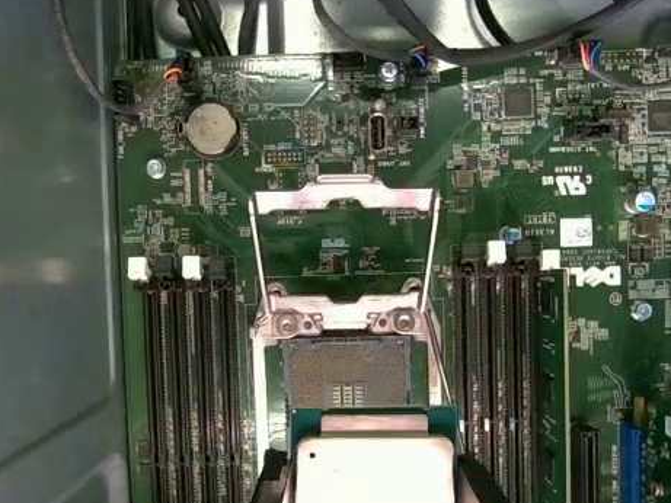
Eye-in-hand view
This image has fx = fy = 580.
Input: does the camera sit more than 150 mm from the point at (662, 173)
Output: yep
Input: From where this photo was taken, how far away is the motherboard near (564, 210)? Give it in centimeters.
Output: 23.4 cm from the camera.
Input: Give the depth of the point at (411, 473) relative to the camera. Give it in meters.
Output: 0.145 m from the camera.
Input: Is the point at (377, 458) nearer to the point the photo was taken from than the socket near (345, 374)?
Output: yep
